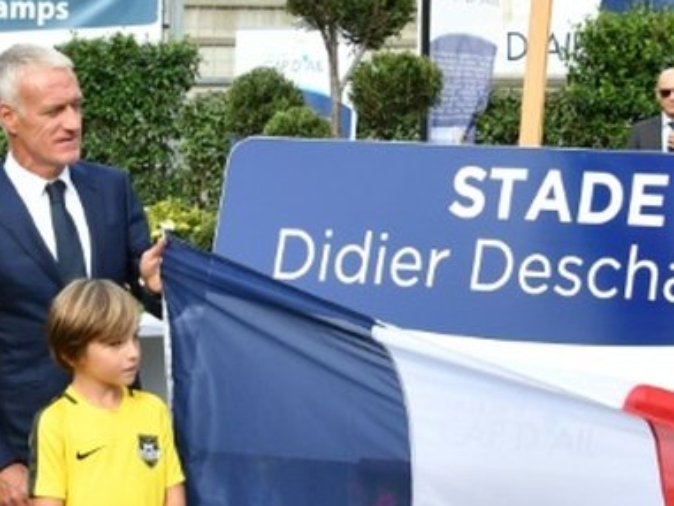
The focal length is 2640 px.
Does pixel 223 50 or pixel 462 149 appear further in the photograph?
pixel 223 50

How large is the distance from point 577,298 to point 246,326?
698 mm

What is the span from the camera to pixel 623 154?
216 inches

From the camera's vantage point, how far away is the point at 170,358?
219 inches

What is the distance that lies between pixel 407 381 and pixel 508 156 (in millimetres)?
604

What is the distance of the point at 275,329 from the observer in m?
5.42

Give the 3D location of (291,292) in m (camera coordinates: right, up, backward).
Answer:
(-0.09, -0.08, -5.39)

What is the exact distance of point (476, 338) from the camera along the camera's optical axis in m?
5.59

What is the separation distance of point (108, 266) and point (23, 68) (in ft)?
1.63

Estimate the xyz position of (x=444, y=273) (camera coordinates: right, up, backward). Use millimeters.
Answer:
(230, -43, -5625)

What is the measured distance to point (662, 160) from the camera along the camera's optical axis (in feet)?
17.9

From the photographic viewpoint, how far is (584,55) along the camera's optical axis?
48.9ft

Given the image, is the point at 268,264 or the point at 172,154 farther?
the point at 172,154

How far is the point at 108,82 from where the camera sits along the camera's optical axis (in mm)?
18535

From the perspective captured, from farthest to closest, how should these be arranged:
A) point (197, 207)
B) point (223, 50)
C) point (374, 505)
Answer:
point (223, 50) > point (197, 207) > point (374, 505)

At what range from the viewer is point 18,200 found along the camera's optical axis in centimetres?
603

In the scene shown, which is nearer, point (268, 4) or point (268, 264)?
point (268, 264)

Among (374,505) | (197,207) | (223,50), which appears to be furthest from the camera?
(223,50)

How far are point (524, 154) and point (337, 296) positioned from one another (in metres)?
0.51

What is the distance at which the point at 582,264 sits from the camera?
18.2 feet

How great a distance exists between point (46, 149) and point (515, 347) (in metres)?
1.20

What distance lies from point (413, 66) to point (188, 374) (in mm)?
5448

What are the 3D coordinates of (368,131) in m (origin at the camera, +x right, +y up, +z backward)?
(0.15, 0.56, -12.14)
